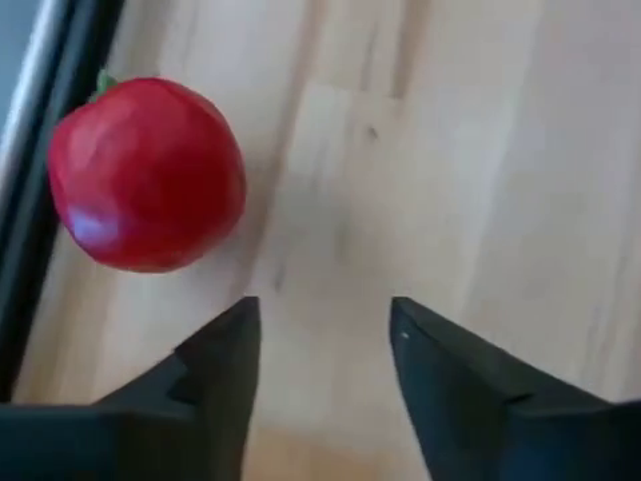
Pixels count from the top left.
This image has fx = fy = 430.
The red fruit appears at a camera distance of 5 inches.
